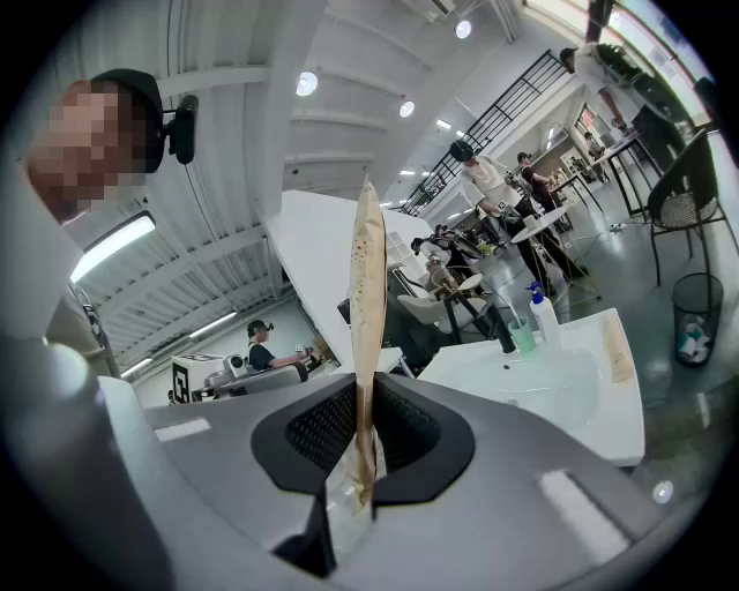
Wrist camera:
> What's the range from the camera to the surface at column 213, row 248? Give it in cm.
182.0 centimetres
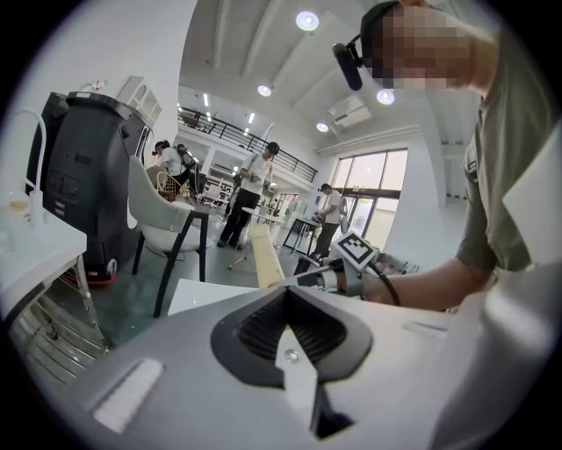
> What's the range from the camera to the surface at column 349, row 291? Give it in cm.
16.8 centimetres
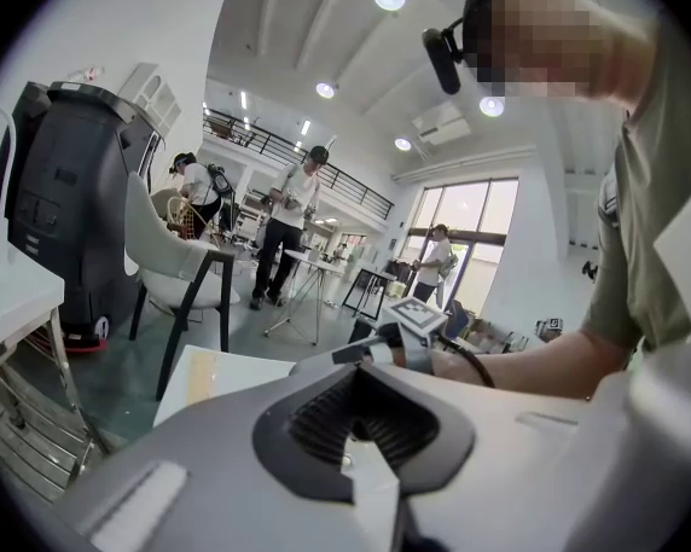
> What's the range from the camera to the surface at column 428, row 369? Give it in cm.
15.3 centimetres
